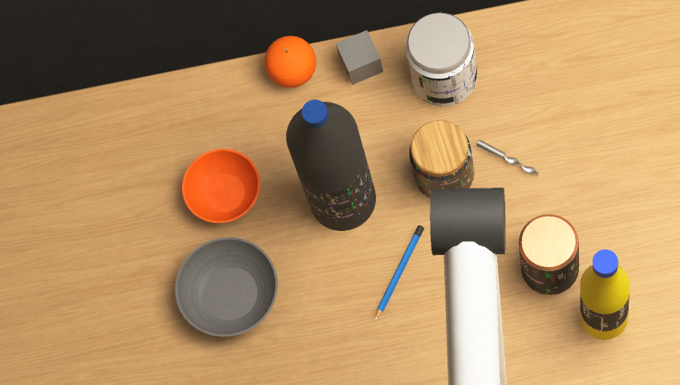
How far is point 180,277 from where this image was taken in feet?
9.184

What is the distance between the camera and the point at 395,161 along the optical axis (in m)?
2.855

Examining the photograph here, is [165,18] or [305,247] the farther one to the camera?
[165,18]

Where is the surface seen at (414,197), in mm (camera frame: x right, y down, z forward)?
(97, 7, 2835)

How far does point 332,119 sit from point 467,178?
281 mm

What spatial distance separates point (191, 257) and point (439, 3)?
2.831 ft

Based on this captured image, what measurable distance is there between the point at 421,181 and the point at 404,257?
10.2 centimetres

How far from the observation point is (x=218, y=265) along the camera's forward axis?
2825mm

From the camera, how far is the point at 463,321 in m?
2.135

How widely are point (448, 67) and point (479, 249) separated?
65.8cm

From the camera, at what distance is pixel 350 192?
271.0cm

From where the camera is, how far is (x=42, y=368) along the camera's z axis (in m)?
2.812

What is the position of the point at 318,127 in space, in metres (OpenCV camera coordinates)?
(-0.025, -0.077, 2.562)

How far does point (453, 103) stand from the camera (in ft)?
9.383

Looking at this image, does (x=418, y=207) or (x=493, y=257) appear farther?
(x=418, y=207)

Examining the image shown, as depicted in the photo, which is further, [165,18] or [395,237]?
[165,18]

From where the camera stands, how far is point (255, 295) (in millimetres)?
2809
